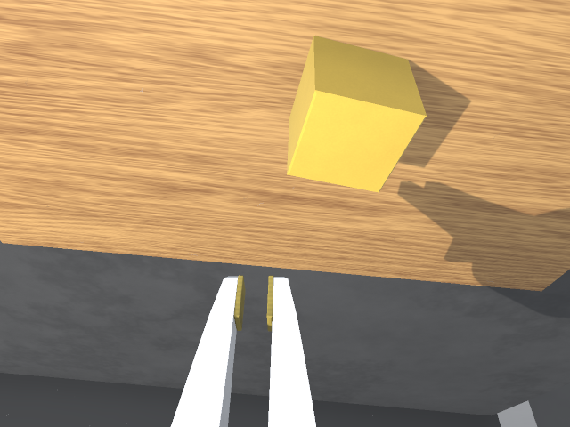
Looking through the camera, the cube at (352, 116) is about 0.150 m away.
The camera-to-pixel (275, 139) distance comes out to 0.217 m.
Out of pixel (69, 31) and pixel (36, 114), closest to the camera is pixel (69, 31).
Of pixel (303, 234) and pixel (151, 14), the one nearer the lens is pixel (151, 14).
